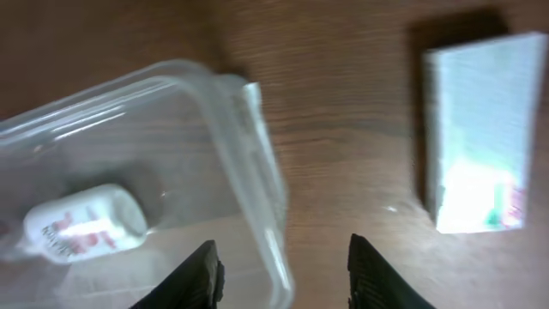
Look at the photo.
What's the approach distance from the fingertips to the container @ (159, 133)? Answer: The fingertips would draw level with the container @ (159, 133) after a forward move of 143 millimeters.
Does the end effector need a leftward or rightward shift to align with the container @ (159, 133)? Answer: The side of the gripper that the container @ (159, 133) is on is the left.
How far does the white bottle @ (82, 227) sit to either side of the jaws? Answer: The horizontal offset in the image from the tool tip to the white bottle @ (82, 227) is 160 millimeters to the left.
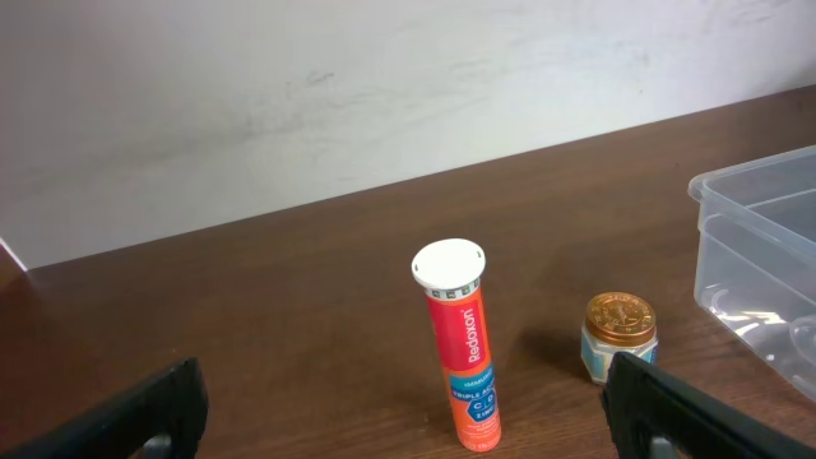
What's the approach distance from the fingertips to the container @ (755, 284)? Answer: The fingertips would draw level with the container @ (755, 284) after a forward move of 143 millimeters.
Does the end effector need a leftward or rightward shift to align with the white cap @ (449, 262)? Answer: The side of the gripper that the white cap @ (449, 262) is on is the right.
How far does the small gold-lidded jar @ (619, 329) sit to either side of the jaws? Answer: The horizontal offset in the image from the tool tip to the small gold-lidded jar @ (619, 329) is 122 millimeters to the right.
